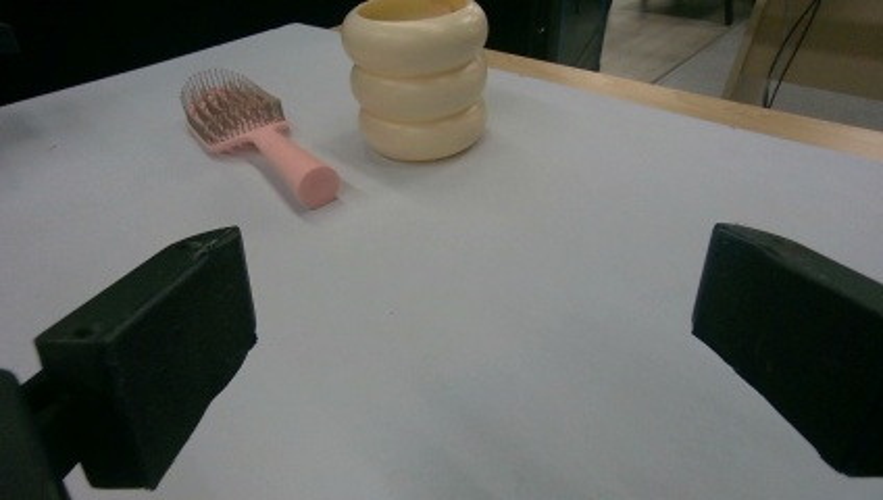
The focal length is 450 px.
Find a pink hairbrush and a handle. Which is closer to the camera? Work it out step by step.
Pink hairbrush: pixel (232, 109), depth ≈ 38.7 cm
Handle: pixel (311, 178), depth ≈ 29.1 cm
Comparison: 29.1 < 38.7
Closer: handle
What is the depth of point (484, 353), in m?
0.210
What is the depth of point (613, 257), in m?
0.253
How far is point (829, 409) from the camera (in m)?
0.066
